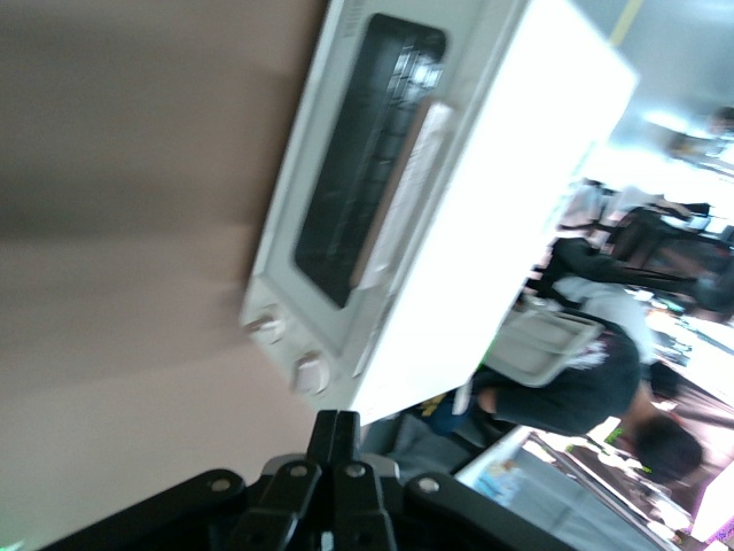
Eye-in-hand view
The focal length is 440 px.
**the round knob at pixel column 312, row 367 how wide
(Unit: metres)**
Approx. 0.03m.

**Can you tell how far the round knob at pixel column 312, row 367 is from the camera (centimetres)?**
Approx. 38cm.

